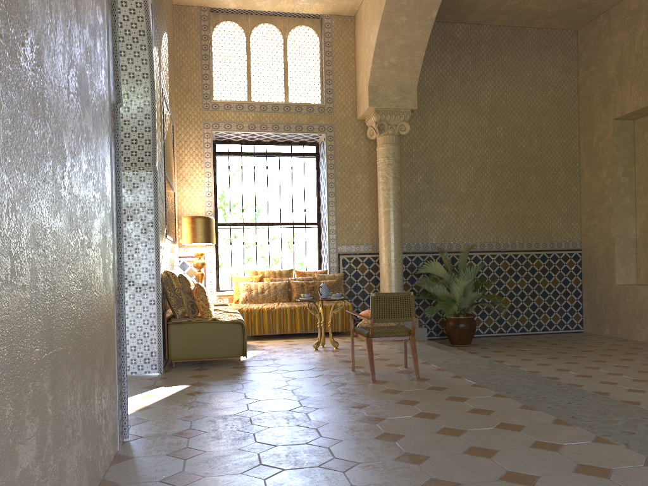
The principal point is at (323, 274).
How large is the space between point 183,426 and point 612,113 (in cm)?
1345

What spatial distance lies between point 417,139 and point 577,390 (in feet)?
28.6

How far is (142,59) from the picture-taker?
8.32m

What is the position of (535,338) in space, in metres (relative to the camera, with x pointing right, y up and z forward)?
(5.50, -1.66, 14.57)

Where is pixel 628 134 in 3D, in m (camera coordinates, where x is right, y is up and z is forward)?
(7.75, 3.56, 14.27)

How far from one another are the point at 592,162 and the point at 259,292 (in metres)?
9.54

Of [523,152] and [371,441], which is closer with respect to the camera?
[371,441]

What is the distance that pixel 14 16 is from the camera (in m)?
2.58

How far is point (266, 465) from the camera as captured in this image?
4449 millimetres

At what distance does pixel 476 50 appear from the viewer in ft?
48.9

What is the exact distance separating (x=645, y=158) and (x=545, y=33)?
4384mm

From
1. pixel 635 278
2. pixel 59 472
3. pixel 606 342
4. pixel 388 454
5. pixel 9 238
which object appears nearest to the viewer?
pixel 9 238

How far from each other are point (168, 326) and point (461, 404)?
4894 mm

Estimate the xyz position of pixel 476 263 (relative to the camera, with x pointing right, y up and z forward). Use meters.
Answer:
(4.06, 0.29, 14.93)

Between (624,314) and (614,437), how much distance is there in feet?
33.6

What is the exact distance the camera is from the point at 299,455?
4.66 meters

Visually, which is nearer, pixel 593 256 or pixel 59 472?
pixel 59 472

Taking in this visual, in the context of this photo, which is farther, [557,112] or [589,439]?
[557,112]

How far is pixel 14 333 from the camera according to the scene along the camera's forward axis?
8.10 feet

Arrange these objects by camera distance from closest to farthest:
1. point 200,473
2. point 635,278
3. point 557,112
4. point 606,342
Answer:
1. point 200,473
2. point 606,342
3. point 635,278
4. point 557,112

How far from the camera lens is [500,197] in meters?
15.1

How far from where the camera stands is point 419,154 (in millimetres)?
14619

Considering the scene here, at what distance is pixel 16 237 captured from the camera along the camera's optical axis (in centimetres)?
252
